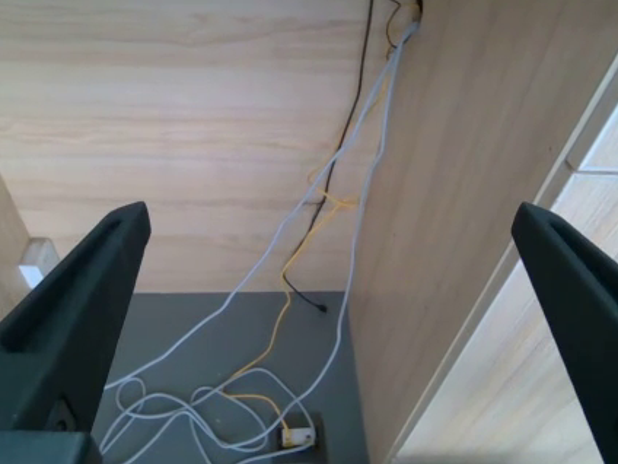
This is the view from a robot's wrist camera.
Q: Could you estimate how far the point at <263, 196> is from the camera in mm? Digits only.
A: 998
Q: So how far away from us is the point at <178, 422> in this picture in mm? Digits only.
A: 1005
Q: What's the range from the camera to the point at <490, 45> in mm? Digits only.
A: 506
